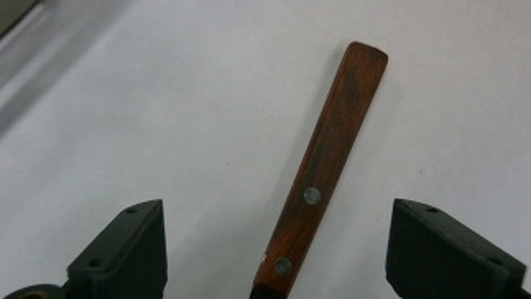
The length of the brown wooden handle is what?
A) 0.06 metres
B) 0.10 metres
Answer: B
